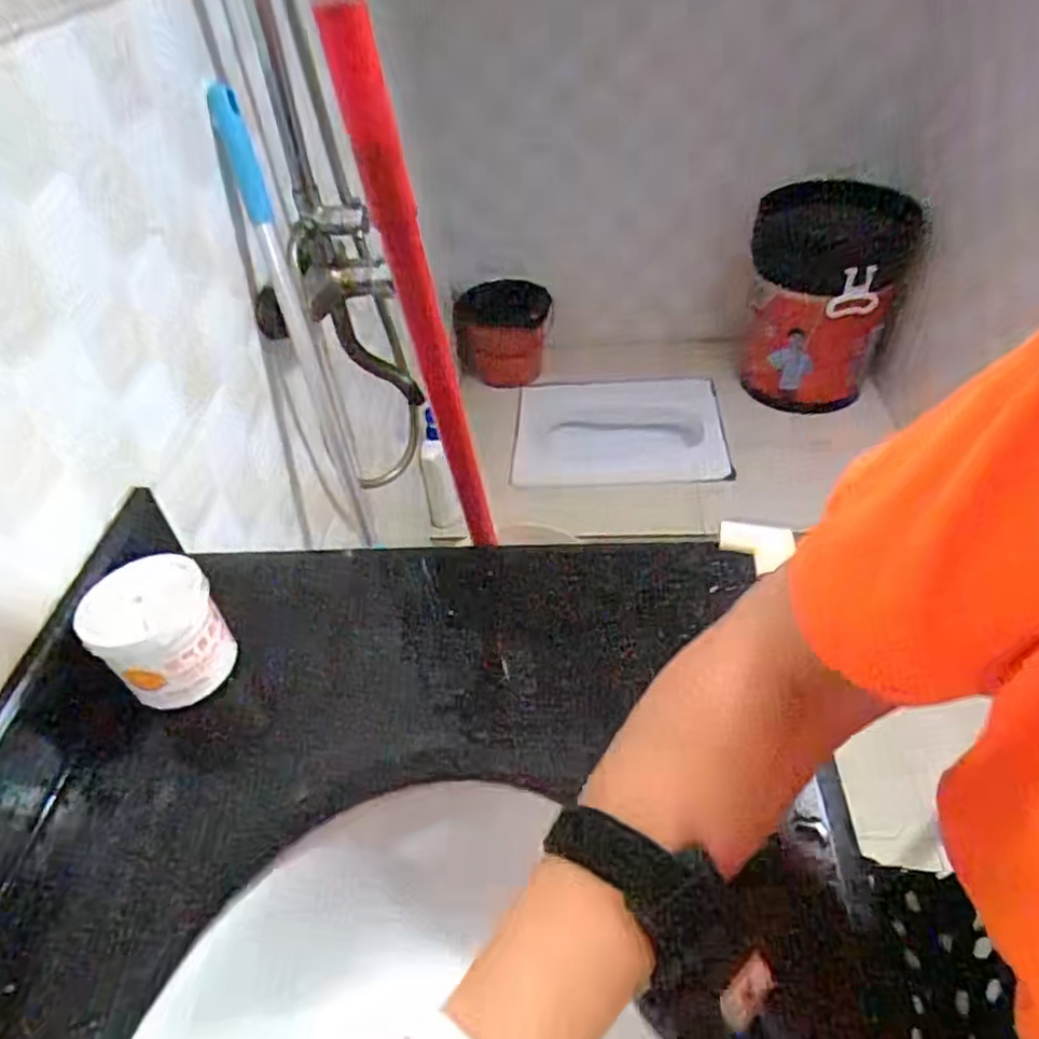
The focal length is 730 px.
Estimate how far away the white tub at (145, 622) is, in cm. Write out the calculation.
Endpoints: (116, 569), (204, 699)
True span ≈ 10.8 cm
Span in the image = √((204 − 116)² + (699 − 569)²) = 157 px
Depth = focal length × true span ÷ span in the image = 730 × 10.8 ÷ 157 = 50.2 cm
